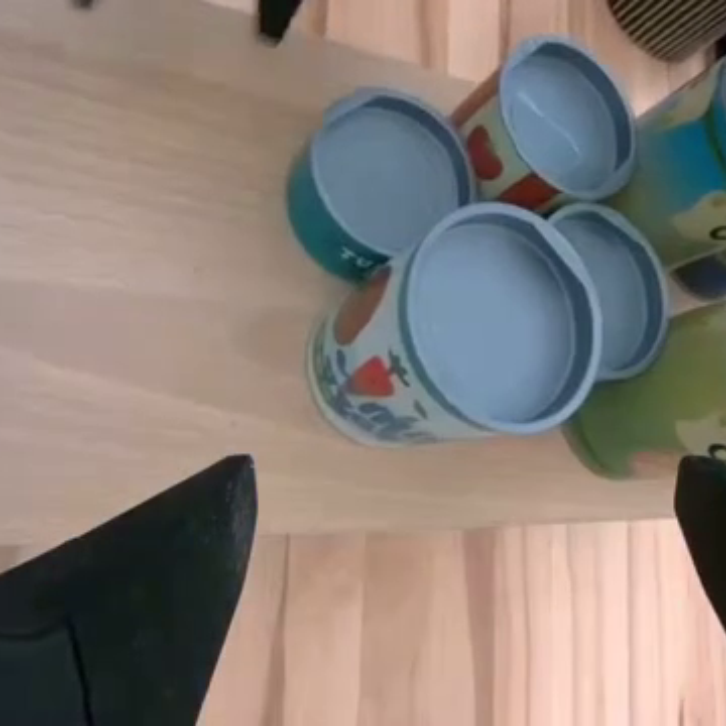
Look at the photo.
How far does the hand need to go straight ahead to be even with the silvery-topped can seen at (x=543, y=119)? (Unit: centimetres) 15.9 cm
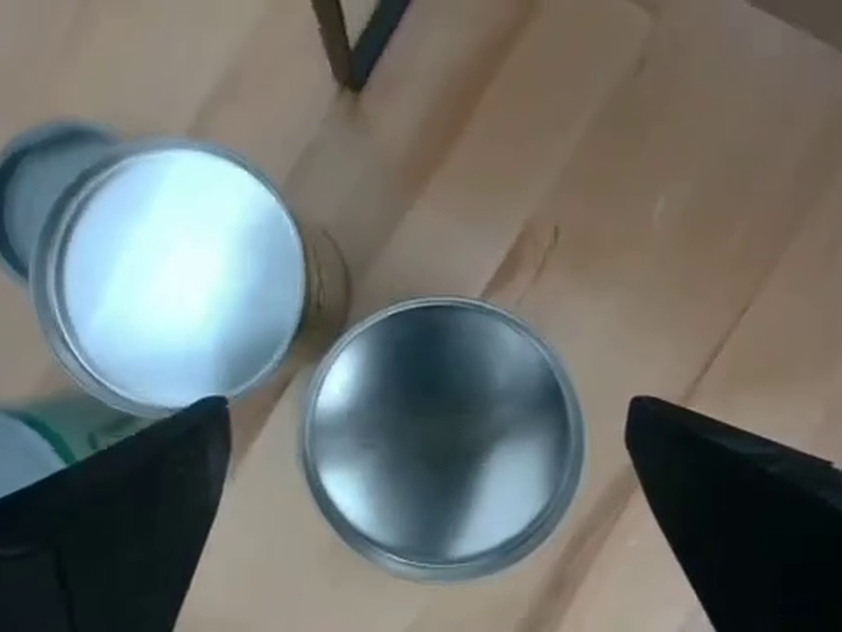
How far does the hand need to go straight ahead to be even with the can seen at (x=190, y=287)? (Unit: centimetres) 3.8 cm
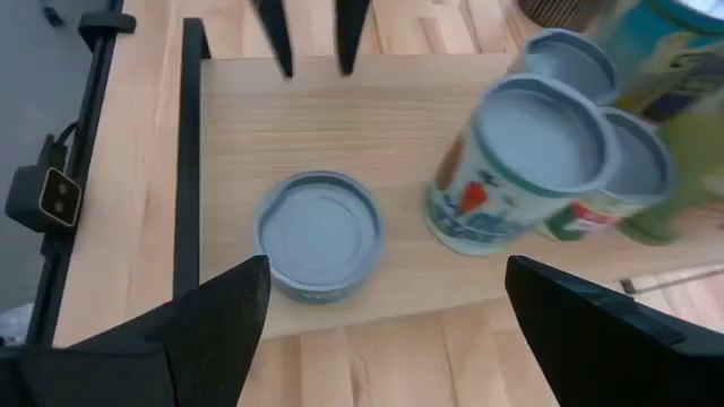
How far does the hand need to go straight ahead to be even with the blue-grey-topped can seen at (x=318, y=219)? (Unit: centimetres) 7.4 cm
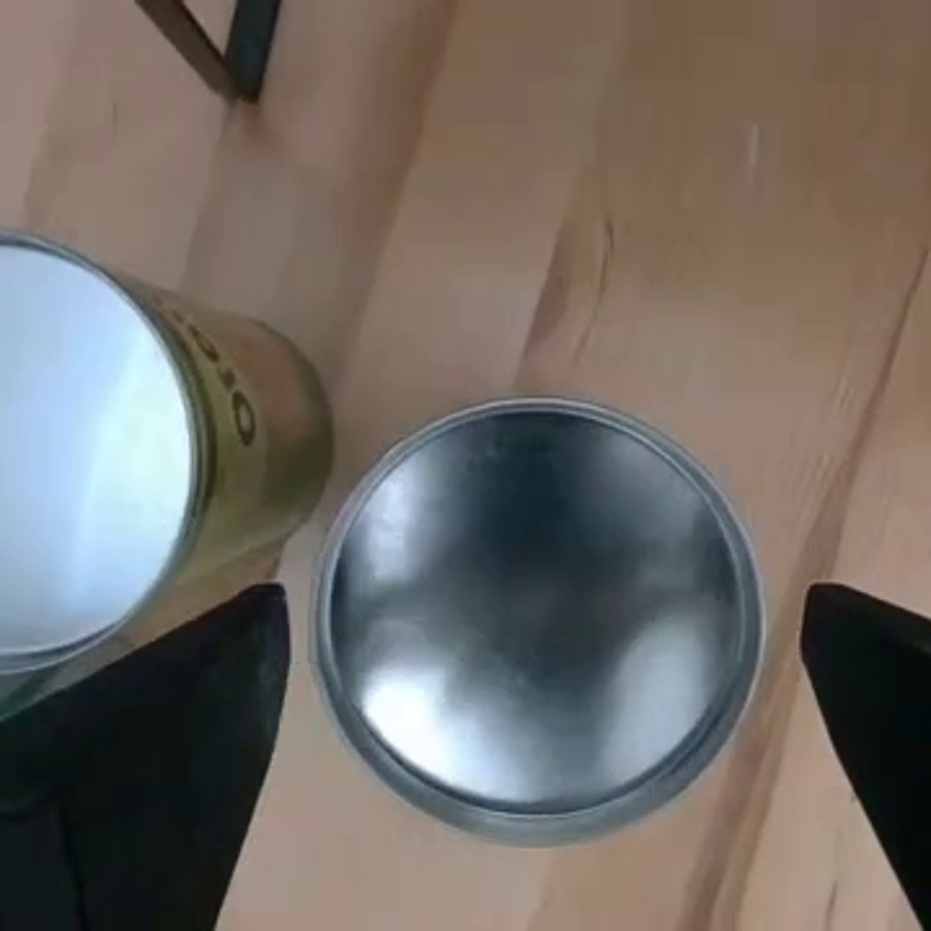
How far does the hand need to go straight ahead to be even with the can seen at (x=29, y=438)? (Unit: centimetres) 2.7 cm
